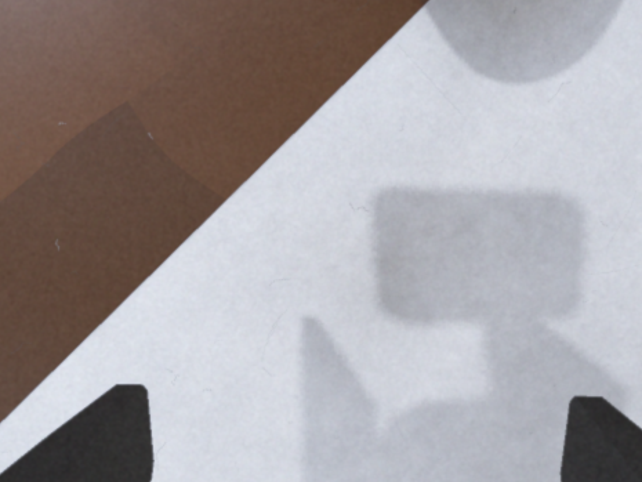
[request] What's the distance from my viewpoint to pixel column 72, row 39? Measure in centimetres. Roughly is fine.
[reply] 16 centimetres
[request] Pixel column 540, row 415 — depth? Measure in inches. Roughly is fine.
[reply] 11 inches
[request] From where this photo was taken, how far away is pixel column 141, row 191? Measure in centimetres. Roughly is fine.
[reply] 19 centimetres
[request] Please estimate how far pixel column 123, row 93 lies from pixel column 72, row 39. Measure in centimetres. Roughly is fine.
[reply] 2 centimetres
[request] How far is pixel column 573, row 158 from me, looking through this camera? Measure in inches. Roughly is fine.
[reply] 9 inches
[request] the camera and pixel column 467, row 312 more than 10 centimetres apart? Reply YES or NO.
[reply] YES
